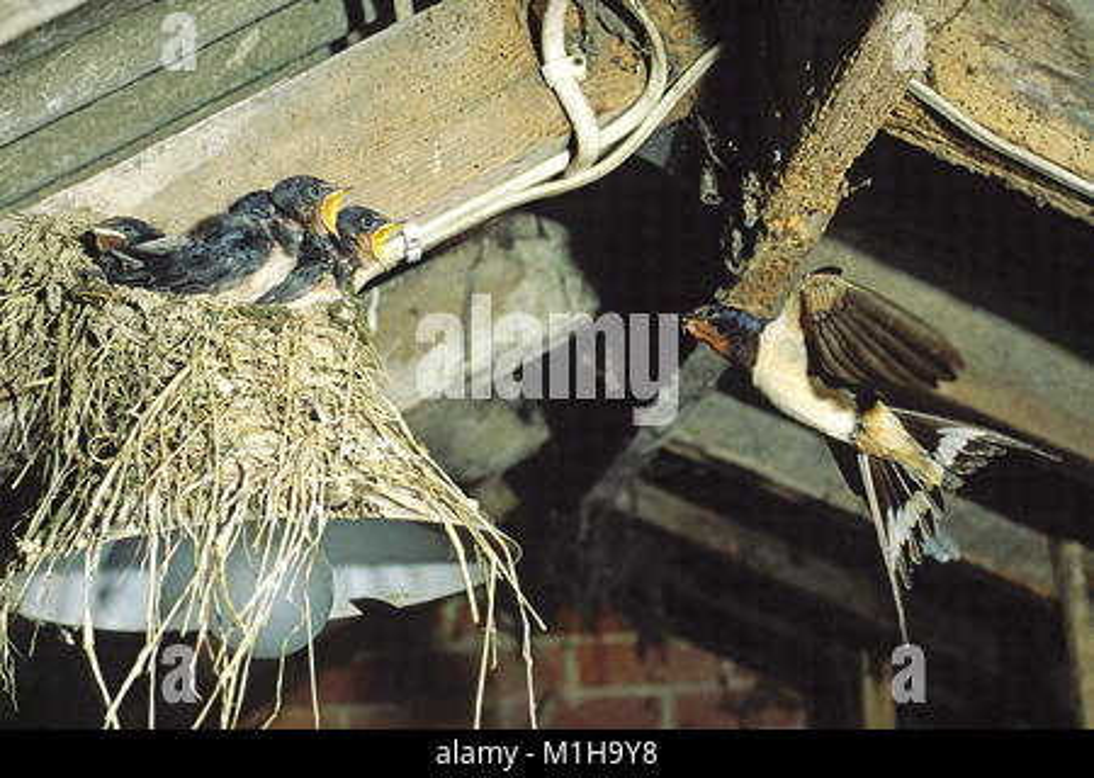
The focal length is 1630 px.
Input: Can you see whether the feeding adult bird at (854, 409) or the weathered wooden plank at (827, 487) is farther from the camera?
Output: The weathered wooden plank.
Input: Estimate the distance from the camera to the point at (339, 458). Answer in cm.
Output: 73.1 cm.
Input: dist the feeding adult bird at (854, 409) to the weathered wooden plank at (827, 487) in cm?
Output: 37.7 cm.
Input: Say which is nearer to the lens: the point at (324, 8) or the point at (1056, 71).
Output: The point at (1056, 71).
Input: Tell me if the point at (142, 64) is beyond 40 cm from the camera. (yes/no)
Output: Yes.
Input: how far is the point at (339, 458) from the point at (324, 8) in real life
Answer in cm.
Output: 29.2 cm.
